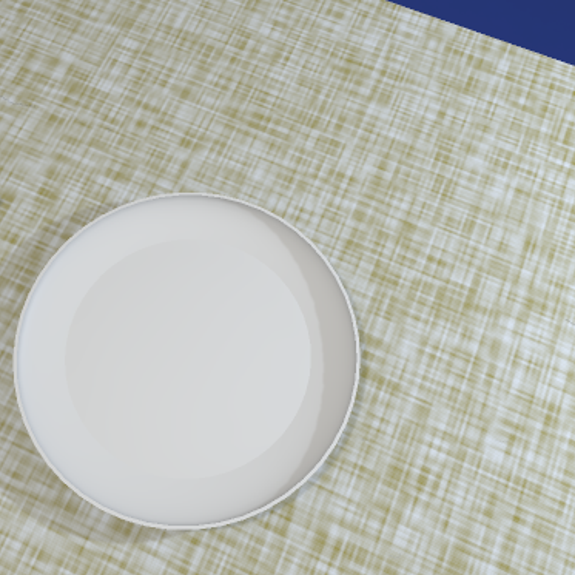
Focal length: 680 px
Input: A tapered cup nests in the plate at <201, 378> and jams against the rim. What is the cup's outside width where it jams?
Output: 15.5cm
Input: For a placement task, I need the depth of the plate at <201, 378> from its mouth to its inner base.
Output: 0.9cm
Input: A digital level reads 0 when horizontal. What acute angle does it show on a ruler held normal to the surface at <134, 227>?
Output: 69 degrees
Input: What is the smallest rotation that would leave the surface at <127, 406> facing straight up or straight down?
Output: 0 degrees
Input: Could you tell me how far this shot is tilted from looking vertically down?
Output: 20 degrees
